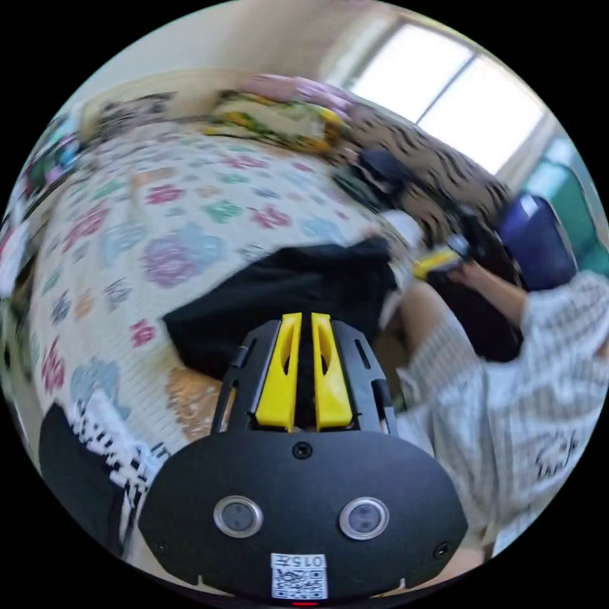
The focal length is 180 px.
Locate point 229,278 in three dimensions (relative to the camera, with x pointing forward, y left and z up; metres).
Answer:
(0.350, 0.161, 0.066)

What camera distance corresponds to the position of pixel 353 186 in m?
0.802

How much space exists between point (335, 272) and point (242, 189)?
454 millimetres

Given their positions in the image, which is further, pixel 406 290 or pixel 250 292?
pixel 406 290

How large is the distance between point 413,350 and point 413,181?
106.8 centimetres

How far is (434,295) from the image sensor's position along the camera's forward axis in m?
0.530

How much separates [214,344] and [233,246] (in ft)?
0.847

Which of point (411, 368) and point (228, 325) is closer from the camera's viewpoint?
point (228, 325)

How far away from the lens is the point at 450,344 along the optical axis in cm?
39.7

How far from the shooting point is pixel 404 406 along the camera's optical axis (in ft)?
1.272

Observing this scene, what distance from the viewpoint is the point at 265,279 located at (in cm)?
37.3

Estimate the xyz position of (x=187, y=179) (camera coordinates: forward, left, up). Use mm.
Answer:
(470, 448, 492)

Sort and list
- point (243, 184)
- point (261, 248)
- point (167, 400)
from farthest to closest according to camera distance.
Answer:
point (243, 184) > point (261, 248) > point (167, 400)

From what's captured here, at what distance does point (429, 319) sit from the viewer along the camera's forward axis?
19.11 inches

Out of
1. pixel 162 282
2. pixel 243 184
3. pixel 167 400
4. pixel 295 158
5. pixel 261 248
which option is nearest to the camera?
pixel 167 400

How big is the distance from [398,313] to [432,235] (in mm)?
715

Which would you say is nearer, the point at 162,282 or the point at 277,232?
the point at 162,282

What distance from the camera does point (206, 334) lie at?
272mm

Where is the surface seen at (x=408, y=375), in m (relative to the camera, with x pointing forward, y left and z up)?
(0.445, -0.295, -0.189)

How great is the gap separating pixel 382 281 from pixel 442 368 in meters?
0.312

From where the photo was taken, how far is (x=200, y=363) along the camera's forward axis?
0.264m

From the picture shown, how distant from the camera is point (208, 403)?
0.255 m

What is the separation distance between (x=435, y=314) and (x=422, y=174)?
95.1cm
